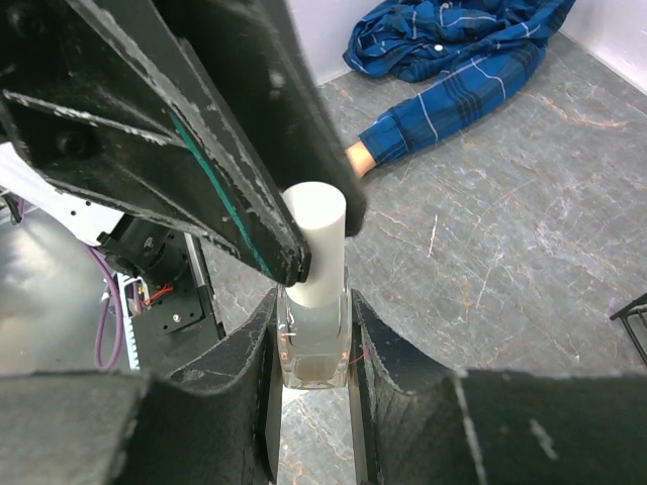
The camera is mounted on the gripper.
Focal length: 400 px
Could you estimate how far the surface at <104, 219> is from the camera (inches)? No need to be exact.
17 in
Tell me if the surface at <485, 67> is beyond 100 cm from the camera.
No
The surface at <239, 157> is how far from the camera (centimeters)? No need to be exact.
8 cm
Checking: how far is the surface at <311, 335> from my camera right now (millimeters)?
105 mm
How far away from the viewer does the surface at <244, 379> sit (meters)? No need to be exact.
0.08 m
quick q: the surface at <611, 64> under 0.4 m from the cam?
No
